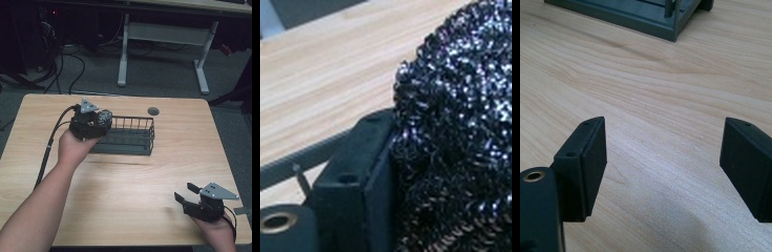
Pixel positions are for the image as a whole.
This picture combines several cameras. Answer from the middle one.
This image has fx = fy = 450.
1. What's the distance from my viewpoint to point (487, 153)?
Around 0.067 m
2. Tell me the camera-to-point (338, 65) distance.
Around 0.348 m
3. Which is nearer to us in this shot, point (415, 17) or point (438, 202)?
Point (438, 202)
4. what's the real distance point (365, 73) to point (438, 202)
Around 0.272 m
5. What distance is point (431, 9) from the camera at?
Around 0.381 m
